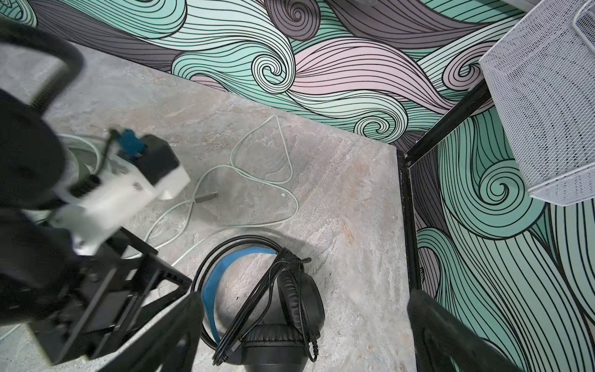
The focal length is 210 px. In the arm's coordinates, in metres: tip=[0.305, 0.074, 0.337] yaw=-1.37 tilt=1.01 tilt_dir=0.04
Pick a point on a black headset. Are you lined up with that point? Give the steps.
Black headset: at (271, 347)
Going straight down, the gripper lands at: (257, 310)
Offset right in the image: about 0.016 m
Offset up in the image: about -0.041 m
Image right, in the arm's axes = (cos(yaw), sin(yaw)) = (cos(-1.37), sin(-1.37)) = (0.199, -0.980)
Image up, in the arm's axes = (-sin(yaw), cos(yaw)) = (0.980, 0.199)
Move = offset right * image right + offset up * image up = 0.016 * (0.199, -0.980) + (-0.041) * (0.980, 0.199) = (-0.037, -0.024) m
Goal = tip + move = (0.305, 0.074) + (-0.037, -0.024) = (0.268, 0.050) m
Distance to move = sqrt((-0.037)^2 + (-0.024)^2) = 0.044 m
Lined up (within 0.02 m)? 0.044 >= 0.02, so no
